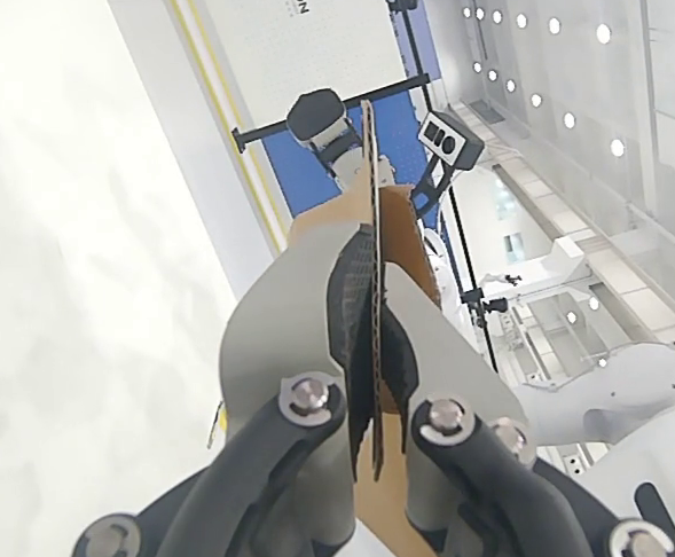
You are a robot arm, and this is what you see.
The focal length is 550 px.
[INFO] the spot at column 607, row 149 camera range: 6.59 metres
[INFO] the spot at column 667, row 23 camera range: 5.07 metres
[INFO] the spot at column 70, row 299 camera range: 0.49 metres
[INFO] the spot at column 501, row 245 camera range: 7.10 metres
[INFO] the spot at column 573, row 183 camera range: 7.28 metres
